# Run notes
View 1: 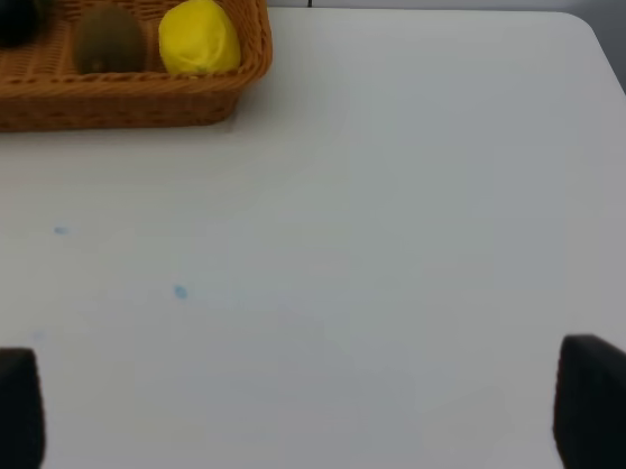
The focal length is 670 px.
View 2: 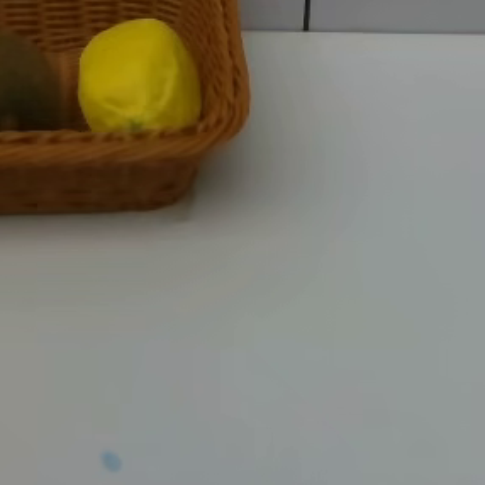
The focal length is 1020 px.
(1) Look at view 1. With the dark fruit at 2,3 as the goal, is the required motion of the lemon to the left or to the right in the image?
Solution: left
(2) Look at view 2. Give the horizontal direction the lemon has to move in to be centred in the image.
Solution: right
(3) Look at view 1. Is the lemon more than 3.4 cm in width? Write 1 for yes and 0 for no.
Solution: 1
